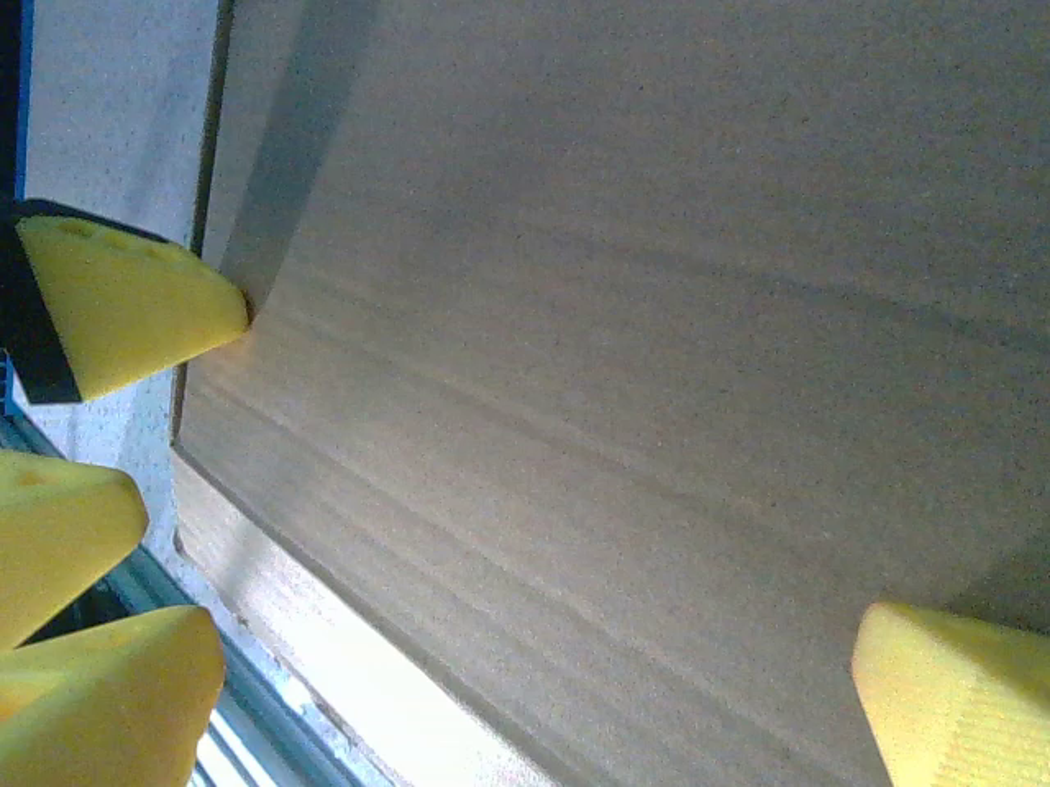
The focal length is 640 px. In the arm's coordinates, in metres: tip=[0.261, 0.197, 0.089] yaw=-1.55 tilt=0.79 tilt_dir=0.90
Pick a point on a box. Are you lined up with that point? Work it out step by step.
Box: at (657, 328)
Where the gripper would land if it went straight down: (657, 581)
Offset right in the image ≈ 0.004 m
Offset up in the image ≈ 0.048 m
Image right, in the arm's axes = (cos(yaw), sin(yaw)) = (cos(-1.55), sin(-1.55)) = (0.021, -1.000)
Image up, in the arm's axes = (-sin(yaw), cos(yaw)) = (1.000, 0.021)
Move = offset right · image right + offset up · image up = 0.004 · (0.021, -1.000) + 0.048 · (1.000, 0.021) = (0.048, -0.003) m
Target = tip + move = (0.261, 0.197) + (0.048, -0.003) = (0.309, 0.194) m
Distance to move = √(0.048² + (-0.003)²) = 0.048 m
Lined up (within 0.02 m)? 0.048 ≥ 0.02, so no
